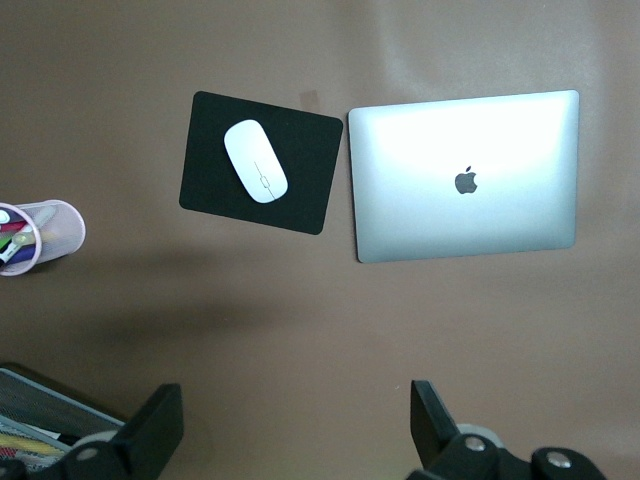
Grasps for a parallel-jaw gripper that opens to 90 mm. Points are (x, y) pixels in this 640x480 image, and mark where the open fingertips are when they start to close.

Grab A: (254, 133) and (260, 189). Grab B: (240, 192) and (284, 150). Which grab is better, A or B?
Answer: B

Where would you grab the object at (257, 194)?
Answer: [[232, 173], [282, 149]]

